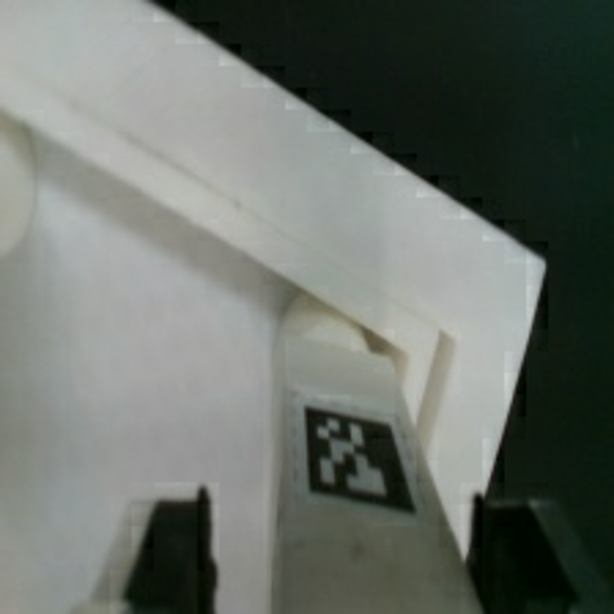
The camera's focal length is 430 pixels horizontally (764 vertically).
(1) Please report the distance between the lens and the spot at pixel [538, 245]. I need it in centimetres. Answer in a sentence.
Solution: The spot at pixel [538, 245] has a depth from the camera of 15.0 cm.
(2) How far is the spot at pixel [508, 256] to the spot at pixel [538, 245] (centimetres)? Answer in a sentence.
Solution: The distance separating the spot at pixel [508, 256] and the spot at pixel [538, 245] is roughly 3.8 cm.
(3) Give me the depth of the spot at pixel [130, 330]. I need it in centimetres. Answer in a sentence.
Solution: The spot at pixel [130, 330] lies at roughly 14.9 cm from the camera.
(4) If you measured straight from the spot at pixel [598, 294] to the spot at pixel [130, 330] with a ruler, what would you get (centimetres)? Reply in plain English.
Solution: Straight-line distance, the spot at pixel [598, 294] to the spot at pixel [130, 330]: 16.4 cm.
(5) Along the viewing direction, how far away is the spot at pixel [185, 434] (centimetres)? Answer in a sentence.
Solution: The camera is separated from the spot at pixel [185, 434] by 15.5 cm.
